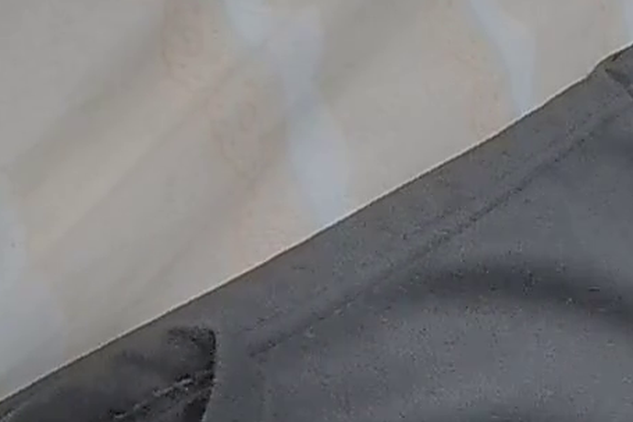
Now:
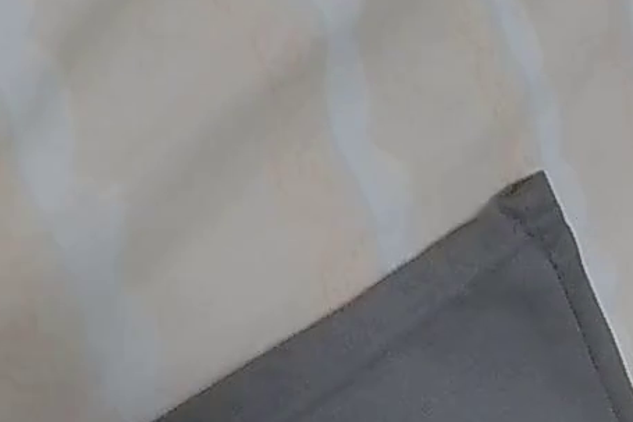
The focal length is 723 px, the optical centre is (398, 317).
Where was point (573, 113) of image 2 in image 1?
out of view
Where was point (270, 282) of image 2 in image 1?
[433, 111]
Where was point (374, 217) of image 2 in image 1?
[509, 68]
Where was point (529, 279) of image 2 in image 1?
out of view
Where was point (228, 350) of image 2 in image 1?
[404, 166]
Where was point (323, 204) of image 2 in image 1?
[468, 51]
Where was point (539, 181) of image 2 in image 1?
out of view
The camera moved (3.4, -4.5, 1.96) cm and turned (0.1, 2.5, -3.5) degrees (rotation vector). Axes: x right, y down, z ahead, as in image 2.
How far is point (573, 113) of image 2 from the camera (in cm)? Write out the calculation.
Same point in image 1: out of view, so can't triangulate
Depth ≈ 24.2 cm
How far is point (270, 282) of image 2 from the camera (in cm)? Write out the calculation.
Same point in image 1: (433, 111)
Lens distortion: small
Corrected for the turn = (433, 111) rotated by (-0.1, -2.5, 3.5) degrees = (414, 114)
Disparity in y = 114 - 282 = -168 px
Pixels from centre = 114 - 317 = -203 px
Depth = (focal length * move down - pixels from centre * move ahead) / disparity = (723 * (-4.5) - (-203) * 1.96) / (-168) = (-3253.5 - (-397.88)) / (-168) = -2855.62 / (-168) = 17.0 cm
